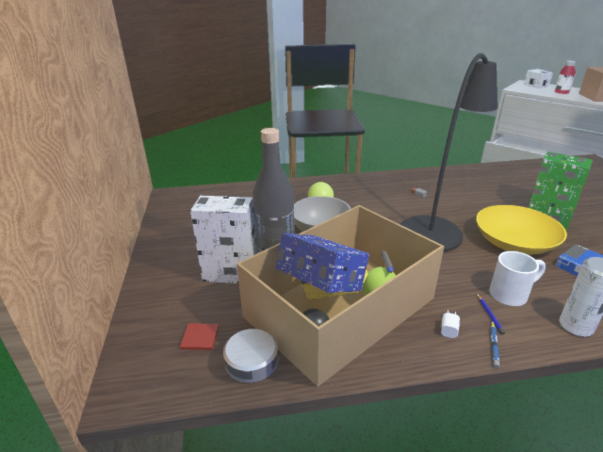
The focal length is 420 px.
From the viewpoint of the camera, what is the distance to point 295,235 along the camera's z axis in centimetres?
71.1

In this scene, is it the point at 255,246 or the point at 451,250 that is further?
the point at 451,250

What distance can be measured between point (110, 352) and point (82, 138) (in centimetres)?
35.9

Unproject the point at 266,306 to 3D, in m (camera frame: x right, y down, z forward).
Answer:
(-0.057, 0.129, 0.677)

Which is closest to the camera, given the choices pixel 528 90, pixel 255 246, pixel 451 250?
pixel 255 246

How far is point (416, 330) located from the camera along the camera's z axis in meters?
0.735

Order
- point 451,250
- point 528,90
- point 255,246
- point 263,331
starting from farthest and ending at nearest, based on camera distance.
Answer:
1. point 528,90
2. point 451,250
3. point 255,246
4. point 263,331

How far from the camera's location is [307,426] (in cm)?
135.7

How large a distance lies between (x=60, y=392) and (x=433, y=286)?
613mm

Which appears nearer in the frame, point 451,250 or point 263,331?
point 263,331

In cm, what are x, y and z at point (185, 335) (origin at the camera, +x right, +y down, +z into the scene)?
(-19.9, 18.8, 72.2)

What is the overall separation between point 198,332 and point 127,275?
0.813ft

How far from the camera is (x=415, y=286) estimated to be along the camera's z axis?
2.399 feet

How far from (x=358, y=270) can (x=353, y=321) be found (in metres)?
0.080

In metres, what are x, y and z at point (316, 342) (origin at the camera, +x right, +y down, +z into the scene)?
(0.020, 0.163, 0.594)

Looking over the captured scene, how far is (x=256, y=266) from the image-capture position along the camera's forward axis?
73.4 centimetres

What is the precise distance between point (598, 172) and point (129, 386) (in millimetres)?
1370

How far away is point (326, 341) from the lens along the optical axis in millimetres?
603

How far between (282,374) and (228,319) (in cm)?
15.7

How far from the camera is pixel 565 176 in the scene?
93.7 cm

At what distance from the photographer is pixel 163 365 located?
67.6cm

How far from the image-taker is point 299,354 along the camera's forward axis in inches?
25.53
